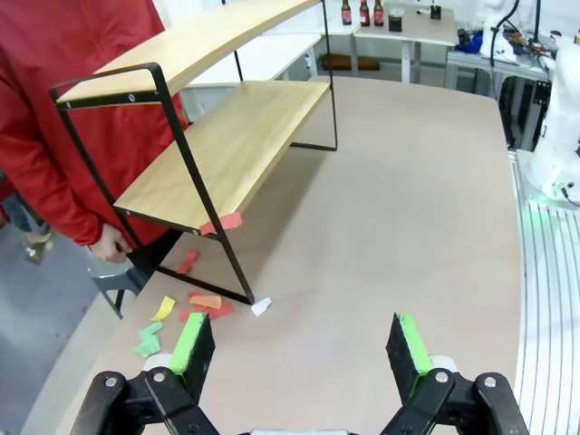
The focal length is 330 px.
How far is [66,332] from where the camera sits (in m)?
1.563

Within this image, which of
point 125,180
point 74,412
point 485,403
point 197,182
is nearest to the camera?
point 485,403

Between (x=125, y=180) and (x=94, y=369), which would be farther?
(x=125, y=180)

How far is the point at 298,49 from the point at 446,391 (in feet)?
4.825

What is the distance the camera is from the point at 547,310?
51.7 centimetres

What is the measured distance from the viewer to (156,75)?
0.225 meters

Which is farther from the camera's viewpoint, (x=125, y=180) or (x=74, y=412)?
(x=125, y=180)

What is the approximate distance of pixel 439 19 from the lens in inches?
72.78

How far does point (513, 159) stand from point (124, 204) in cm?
99.8

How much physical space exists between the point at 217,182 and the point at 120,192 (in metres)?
0.346

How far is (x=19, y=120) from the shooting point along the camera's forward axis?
0.440 metres

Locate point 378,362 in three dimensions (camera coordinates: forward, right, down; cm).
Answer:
(39.5, 11.0, 18.3)

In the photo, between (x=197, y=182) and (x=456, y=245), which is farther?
(x=456, y=245)

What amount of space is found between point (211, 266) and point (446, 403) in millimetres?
495

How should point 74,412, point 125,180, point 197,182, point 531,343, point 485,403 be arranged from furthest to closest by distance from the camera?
point 125,180 > point 531,343 > point 74,412 > point 197,182 > point 485,403

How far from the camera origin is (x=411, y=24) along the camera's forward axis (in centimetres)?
176.5

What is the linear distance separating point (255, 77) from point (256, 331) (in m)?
0.932

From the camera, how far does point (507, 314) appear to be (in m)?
0.402

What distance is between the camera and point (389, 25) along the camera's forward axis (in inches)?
64.19

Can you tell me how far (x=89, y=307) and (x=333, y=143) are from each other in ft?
5.764

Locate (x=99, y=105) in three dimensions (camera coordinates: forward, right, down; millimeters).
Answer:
(275, -195, -118)

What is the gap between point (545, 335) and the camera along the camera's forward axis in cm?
48.3

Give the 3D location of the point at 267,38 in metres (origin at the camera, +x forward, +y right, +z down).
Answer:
(1.486, -0.133, -0.937)
